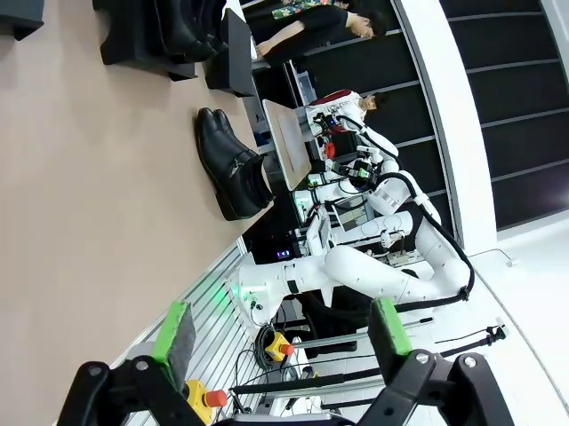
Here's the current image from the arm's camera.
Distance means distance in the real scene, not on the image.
The direct distance between point 218,355 and point 419,198 works out to 81.5 cm.
Of the two, point 365,265 and point 419,198, the one nearest the camera is point 365,265.
Of point 63,396 and point 534,126, the more distant from the viewpoint is point 534,126.
Point 408,90 is more remote from the camera than point 41,232 by 379.2 cm.
